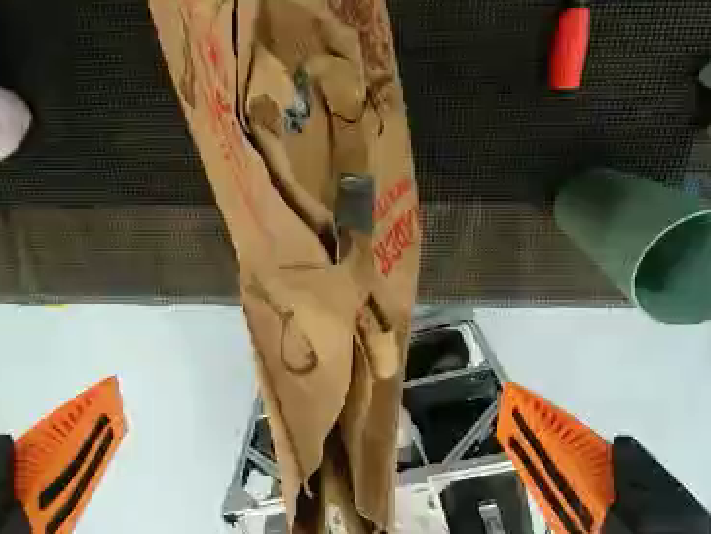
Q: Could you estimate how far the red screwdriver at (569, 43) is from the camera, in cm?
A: Approx. 41.4 cm.
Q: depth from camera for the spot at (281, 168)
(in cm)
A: Approx. 15.8 cm.
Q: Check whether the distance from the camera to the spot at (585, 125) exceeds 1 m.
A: Nope.
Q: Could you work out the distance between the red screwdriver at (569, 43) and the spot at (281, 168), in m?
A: Approx. 0.359 m.
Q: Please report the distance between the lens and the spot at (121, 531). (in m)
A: Approx. 1.512 m.
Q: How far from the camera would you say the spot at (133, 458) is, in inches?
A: Approx. 55.6 in.
